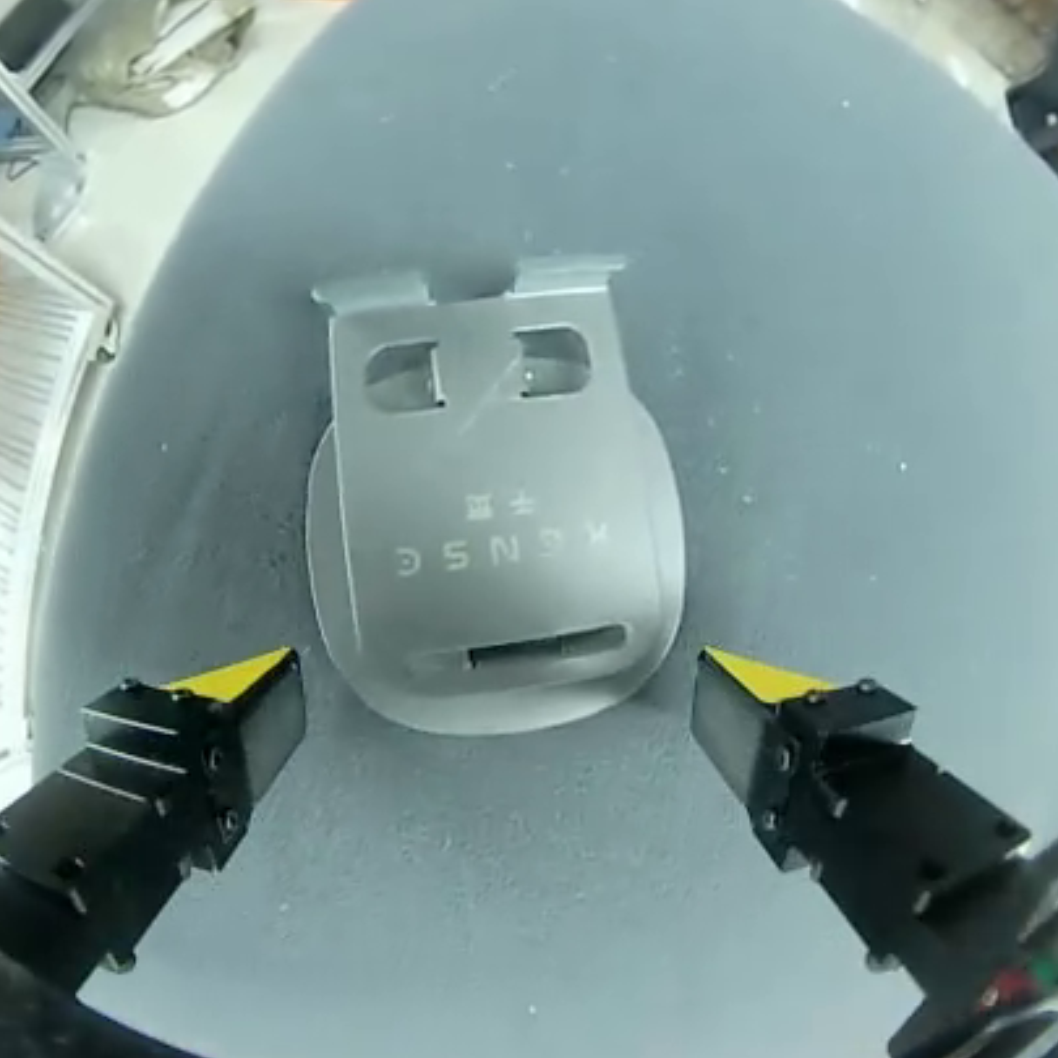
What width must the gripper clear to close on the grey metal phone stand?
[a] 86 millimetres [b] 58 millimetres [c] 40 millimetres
a
